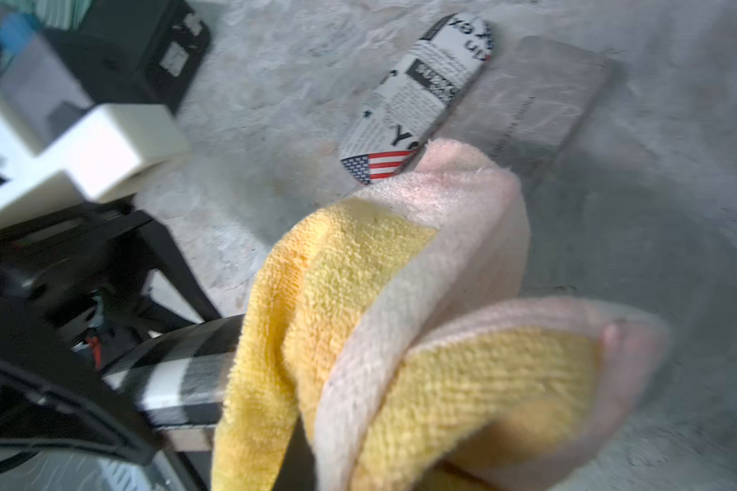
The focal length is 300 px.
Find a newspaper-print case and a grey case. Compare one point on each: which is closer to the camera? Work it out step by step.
Newspaper-print case: at (414, 105), depth ~ 25.8 cm
Grey case: at (547, 100), depth ~ 21.5 cm
Depths: 21.5 < 25.8
Closer to the camera: grey case
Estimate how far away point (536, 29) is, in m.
0.265
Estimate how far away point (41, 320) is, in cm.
11.7
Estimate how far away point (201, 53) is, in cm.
43.3
